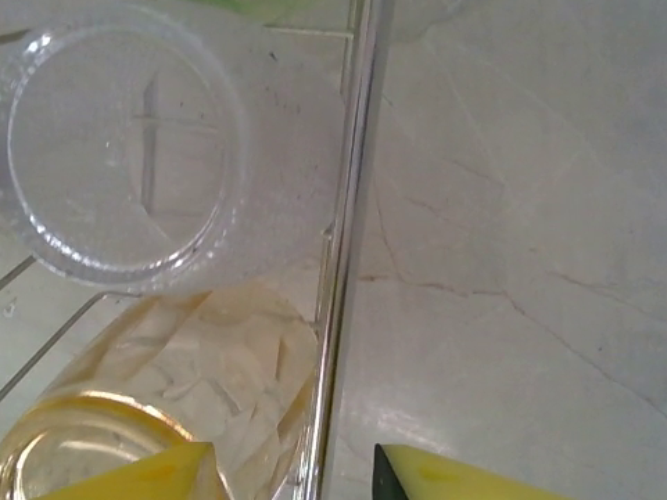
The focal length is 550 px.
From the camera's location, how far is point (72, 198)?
9.8 cm

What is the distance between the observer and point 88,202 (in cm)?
9.8

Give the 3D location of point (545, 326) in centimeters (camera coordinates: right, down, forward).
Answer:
(7.1, 2.6, 18.9)

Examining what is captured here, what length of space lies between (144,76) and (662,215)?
15.8 cm

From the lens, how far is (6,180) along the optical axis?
9.7 centimetres

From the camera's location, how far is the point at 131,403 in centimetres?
10.8

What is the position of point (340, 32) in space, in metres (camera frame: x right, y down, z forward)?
(0.002, -0.071, 0.181)

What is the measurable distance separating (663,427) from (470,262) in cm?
8.4

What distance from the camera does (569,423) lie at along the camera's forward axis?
194 millimetres

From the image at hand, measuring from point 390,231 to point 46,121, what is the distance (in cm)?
12.2

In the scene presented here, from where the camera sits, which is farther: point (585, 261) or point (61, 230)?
point (585, 261)

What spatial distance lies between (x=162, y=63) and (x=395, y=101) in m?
0.104

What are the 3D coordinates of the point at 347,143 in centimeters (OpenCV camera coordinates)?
(0.4, -3.6, 18.9)

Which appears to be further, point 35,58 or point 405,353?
point 405,353

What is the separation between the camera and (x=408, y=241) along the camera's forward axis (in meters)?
0.191

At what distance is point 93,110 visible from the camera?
0.313 feet

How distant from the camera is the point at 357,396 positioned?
0.206 m

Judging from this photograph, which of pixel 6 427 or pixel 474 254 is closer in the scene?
pixel 474 254

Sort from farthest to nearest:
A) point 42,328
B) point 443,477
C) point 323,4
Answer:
1. point 42,328
2. point 323,4
3. point 443,477

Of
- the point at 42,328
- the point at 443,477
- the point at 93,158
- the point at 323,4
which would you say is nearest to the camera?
the point at 443,477

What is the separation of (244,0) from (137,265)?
12.4 centimetres

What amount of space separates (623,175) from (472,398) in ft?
0.291

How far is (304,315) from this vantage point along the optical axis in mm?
203
